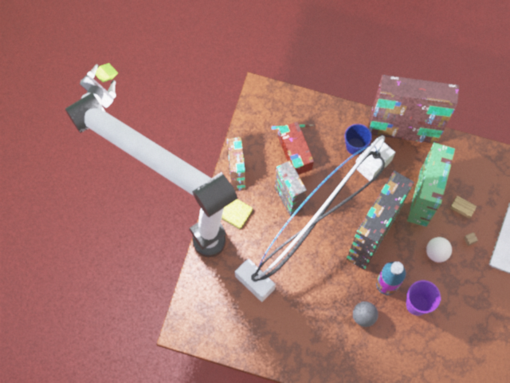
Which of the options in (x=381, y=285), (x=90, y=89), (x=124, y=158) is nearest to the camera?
(x=90, y=89)

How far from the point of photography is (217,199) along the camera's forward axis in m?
2.02

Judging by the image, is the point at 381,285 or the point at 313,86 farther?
the point at 313,86

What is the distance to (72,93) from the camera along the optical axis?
3.62 meters

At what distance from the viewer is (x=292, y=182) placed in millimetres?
2479

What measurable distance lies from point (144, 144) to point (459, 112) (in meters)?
1.79

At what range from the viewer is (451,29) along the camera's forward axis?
3.71 m

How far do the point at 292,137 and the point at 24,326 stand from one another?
1306 millimetres

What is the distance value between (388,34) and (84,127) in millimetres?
1781

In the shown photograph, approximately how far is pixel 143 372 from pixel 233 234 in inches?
35.34

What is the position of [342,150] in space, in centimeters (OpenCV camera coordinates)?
(24.6, -11.6, 270.0)

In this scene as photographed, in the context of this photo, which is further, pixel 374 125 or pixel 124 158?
pixel 124 158

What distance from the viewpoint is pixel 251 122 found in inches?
107.29

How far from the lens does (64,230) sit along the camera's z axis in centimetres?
344.6

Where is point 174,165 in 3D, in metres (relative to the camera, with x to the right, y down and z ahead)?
(-0.177, -0.057, 2.088)

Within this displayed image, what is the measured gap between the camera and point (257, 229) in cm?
262.5

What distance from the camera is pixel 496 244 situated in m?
2.60

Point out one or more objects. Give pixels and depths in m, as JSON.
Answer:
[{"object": "ball", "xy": [365, 313], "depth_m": 2.486}]
